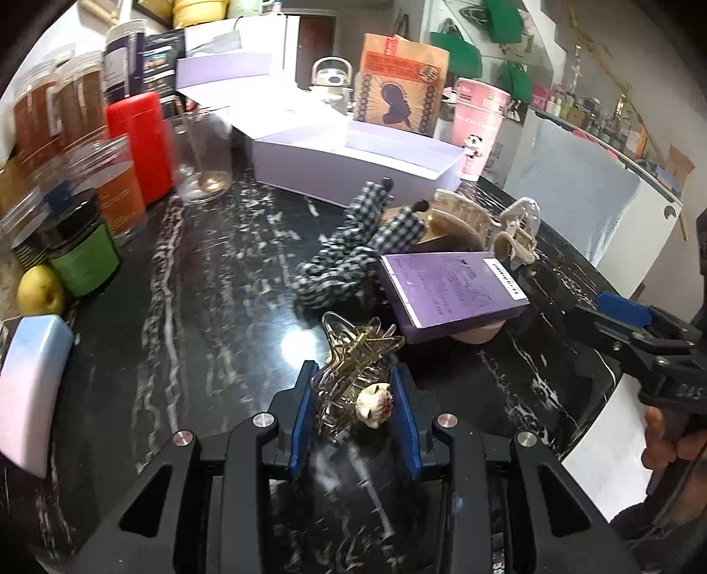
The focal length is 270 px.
In terms of distance from the camera, by what margin does pixel column 328, row 232 exceed pixel column 231, row 297? Reply in plain English. 6.4 centimetres farther.
Do you think the checked scrunchie at column 349, row 256 or the red canister at column 142, row 146 is closer to the camera? Reply in plain English. The checked scrunchie is closer to the camera.
depth check: the purple box at column 451, row 287 vs the black marble table at column 212, row 283, which is farther
Reply in plain English. The black marble table is farther.
how far is it the red canister at column 142, row 146 to the checked scrunchie at column 349, row 256
Reply in plain English. They're about 29.6 centimetres apart.
Let me know the depth of pixel column 275, row 180. Reply in plain English. Roughly 30.0 centimetres.
Tell me the distance between the black marble table at column 212, row 283 and the purple box at column 451, row 287. Reply in plain English. That's roughly 16.4 centimetres.
